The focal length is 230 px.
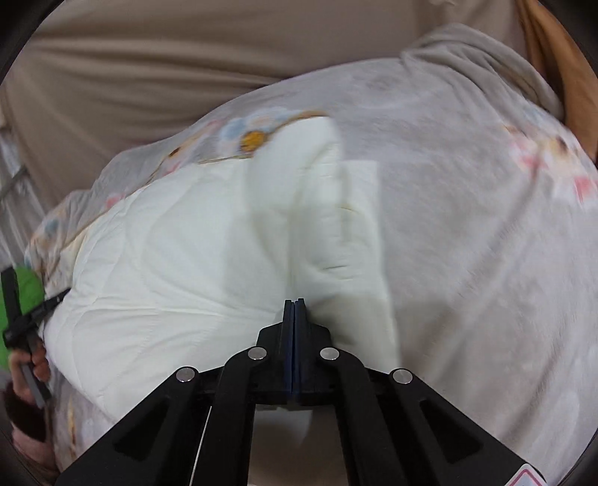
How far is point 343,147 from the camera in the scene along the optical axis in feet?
0.88

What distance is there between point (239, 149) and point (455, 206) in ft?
1.03

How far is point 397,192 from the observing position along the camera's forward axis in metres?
0.20

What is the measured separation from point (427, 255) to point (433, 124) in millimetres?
212

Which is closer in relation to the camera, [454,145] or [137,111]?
[454,145]

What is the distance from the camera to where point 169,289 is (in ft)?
0.50

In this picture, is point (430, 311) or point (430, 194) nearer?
point (430, 311)

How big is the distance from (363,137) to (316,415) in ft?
0.97

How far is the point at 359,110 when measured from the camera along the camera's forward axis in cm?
29.5

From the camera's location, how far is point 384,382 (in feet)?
0.22

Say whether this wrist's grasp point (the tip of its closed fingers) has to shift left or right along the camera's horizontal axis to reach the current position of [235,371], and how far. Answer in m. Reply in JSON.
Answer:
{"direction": "left", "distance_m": 0.022}

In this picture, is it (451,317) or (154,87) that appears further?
(154,87)

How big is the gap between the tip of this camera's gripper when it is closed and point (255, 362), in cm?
6.0

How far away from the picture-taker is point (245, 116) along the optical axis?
37.3 cm

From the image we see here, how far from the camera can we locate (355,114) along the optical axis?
11.57 inches

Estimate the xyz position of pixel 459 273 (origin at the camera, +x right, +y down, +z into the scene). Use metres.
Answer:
(0.114, 0.015, 0.136)

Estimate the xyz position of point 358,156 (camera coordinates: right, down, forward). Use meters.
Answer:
(0.069, -0.112, 0.250)

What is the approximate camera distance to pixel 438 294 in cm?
13.5

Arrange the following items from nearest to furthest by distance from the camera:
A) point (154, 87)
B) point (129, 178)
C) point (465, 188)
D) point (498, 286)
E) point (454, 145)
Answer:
point (498, 286)
point (465, 188)
point (454, 145)
point (154, 87)
point (129, 178)

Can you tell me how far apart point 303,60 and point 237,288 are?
520 mm

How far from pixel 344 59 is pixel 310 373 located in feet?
1.92

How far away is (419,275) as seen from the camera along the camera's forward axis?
0.15m

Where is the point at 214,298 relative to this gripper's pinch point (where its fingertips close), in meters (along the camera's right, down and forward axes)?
(-0.060, -0.004, 0.019)

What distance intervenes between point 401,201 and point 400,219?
22 millimetres

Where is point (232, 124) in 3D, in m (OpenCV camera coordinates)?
(-0.126, -0.237, 0.371)

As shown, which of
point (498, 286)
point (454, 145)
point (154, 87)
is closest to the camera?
point (498, 286)

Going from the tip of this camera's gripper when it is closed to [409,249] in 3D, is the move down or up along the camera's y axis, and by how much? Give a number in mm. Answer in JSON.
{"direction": "up", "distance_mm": 39}
